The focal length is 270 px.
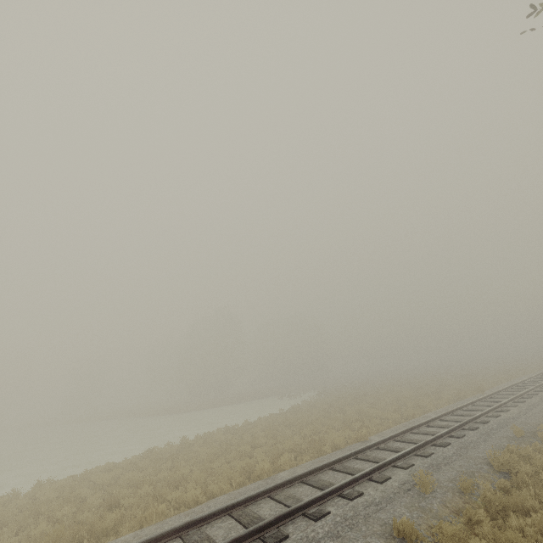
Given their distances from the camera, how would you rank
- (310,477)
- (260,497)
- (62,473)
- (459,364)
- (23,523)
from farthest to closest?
(459,364) > (62,473) > (23,523) > (310,477) > (260,497)

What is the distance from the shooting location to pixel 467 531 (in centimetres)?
589

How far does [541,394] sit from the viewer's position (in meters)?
15.5

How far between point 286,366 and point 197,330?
2261 cm

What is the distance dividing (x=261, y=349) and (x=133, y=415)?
103ft

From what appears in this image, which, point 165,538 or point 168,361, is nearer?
point 165,538

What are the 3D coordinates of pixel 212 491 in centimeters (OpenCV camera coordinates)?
(-204, 761, 938)

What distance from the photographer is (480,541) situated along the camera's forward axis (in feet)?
17.3

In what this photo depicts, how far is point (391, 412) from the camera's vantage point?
16.4 meters

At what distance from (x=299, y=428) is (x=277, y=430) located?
4.79ft

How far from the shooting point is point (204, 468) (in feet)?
39.9

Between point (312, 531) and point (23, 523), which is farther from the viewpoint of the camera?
point (23, 523)

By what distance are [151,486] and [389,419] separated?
1368 cm

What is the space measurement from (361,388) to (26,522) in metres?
33.4

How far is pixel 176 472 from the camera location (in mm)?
11883

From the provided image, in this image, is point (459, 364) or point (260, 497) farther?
point (459, 364)

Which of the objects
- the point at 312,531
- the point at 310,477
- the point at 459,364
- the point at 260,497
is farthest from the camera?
the point at 459,364

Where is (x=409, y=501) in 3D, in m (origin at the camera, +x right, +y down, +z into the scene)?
(3.43, 5.70, 6.75)

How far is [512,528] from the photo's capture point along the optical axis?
221 inches
